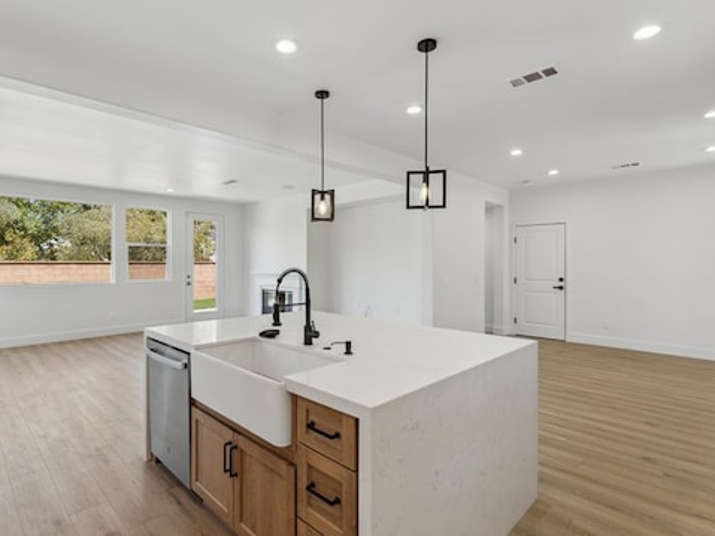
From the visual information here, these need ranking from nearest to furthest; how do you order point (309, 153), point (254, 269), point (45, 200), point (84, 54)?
point (84, 54) < point (309, 153) < point (45, 200) < point (254, 269)

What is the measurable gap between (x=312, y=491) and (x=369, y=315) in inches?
236

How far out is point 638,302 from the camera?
6.36m

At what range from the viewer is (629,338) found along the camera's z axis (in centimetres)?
644

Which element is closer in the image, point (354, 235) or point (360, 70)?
point (360, 70)

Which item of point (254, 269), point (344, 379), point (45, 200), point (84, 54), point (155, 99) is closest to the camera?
point (344, 379)

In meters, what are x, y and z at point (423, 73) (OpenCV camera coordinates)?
(0.44, -1.33, 2.88)

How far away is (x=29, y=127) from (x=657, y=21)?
4828 mm

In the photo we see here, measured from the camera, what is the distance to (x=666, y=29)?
8.08 ft

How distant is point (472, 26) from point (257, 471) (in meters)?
2.50

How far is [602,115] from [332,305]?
17.7 feet

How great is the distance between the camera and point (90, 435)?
116 inches

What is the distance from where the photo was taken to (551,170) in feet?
19.9

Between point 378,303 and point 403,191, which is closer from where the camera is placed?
point 403,191

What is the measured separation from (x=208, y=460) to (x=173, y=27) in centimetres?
234

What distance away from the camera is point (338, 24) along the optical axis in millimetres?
2240

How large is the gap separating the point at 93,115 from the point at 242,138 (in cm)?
131

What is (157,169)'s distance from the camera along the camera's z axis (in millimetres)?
5332

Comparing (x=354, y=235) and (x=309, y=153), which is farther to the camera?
(x=354, y=235)

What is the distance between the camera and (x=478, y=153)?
502 centimetres

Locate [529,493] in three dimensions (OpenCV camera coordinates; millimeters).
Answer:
(913, 1217, 2290)

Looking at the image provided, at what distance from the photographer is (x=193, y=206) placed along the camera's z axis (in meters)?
7.96

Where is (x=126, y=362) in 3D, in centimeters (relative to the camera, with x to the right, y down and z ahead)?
(-303, 123, 509)
